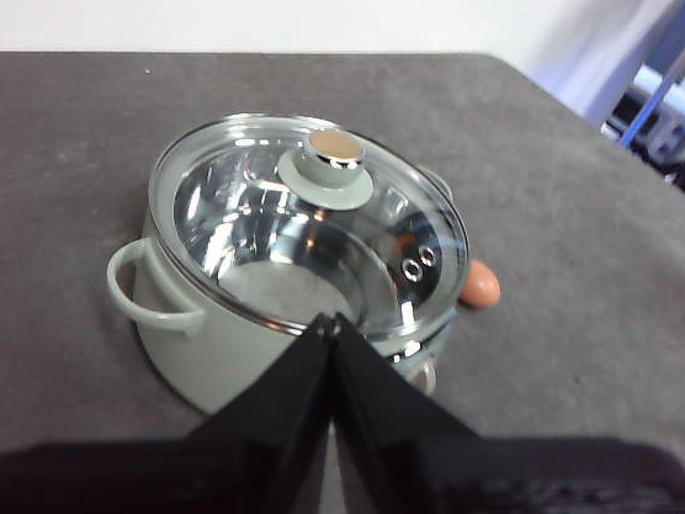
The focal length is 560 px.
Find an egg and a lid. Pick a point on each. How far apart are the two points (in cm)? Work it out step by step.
Egg: pixel (481, 292), depth: about 55.9 cm
Lid: pixel (291, 217), depth: about 51.3 cm
Gap across the image: about 20.1 cm
Depth gap = 55.9 - 51.3 = 4.6 cm
Total distance = sqrt(gap across the image^2 + depth gap^2) = sqrt(20.1^2 + 4.6^2) = 20.6 cm
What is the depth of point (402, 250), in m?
0.48
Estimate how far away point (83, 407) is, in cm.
39.7
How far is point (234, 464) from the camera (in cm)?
5.4
